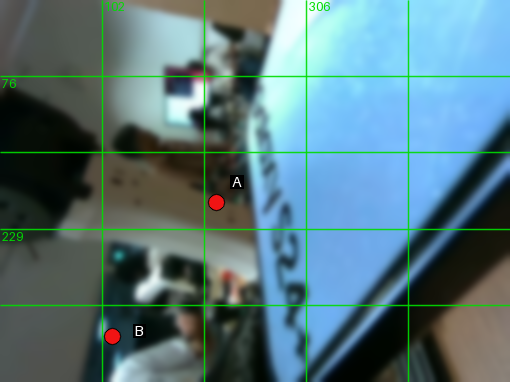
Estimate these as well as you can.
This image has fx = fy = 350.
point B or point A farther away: point B
